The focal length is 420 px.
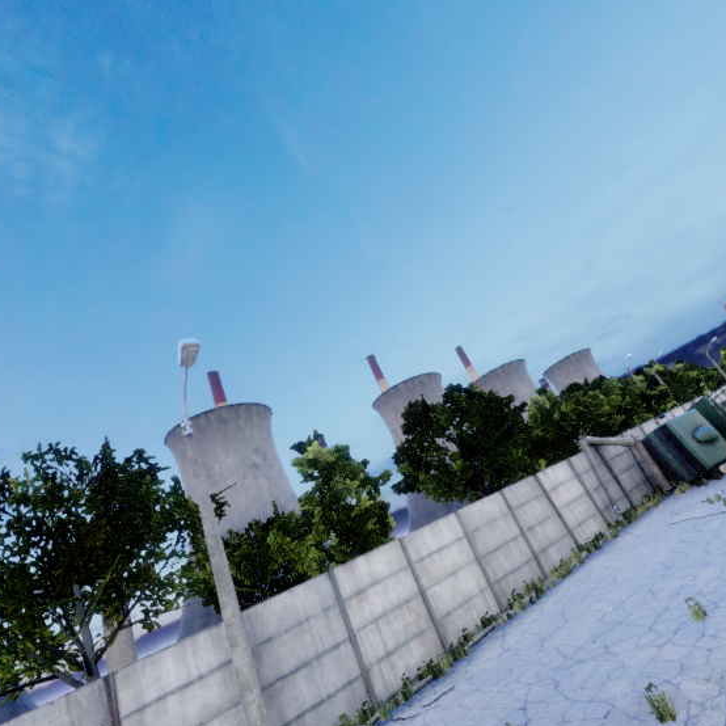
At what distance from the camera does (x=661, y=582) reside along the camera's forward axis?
10889mm

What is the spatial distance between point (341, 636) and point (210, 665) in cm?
361

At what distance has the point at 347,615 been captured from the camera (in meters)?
12.8

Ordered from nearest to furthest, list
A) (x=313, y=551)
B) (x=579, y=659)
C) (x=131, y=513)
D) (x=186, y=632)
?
(x=579, y=659)
(x=131, y=513)
(x=313, y=551)
(x=186, y=632)

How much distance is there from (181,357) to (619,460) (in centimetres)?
2352

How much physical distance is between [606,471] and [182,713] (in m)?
21.6

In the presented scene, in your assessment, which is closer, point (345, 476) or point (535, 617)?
point (535, 617)

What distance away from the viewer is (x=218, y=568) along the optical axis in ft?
35.2

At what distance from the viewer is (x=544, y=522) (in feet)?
60.8

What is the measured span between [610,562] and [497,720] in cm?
918

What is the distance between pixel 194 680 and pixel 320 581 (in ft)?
12.7

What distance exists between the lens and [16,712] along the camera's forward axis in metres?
62.3

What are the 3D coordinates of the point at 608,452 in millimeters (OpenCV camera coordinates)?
(13943, 5161, 23200)

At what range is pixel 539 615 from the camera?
1301 centimetres

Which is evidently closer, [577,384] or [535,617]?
[535,617]

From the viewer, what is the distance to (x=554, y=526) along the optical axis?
18.7m

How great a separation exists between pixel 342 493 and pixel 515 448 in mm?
11415

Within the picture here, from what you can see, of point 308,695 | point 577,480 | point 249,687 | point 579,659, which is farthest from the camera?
point 577,480

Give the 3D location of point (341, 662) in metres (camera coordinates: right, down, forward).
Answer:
(-0.58, 8.51, 12.06)

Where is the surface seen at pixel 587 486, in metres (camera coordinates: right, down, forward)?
(11.55, 6.42, 21.08)

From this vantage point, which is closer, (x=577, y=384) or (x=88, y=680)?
(x=88, y=680)

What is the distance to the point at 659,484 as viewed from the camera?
22.1 metres

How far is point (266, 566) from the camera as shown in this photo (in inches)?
661
